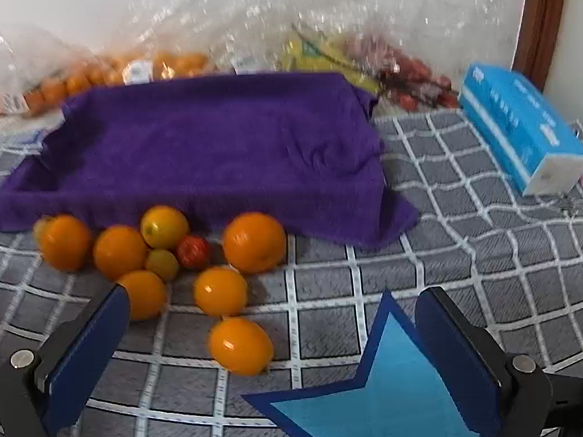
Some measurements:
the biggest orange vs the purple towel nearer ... The biggest orange.
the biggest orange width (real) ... 4.2 cm.
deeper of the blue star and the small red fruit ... The small red fruit.
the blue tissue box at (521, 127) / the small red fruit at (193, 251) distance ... 30.4 cm.
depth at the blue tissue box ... 25.9 cm.
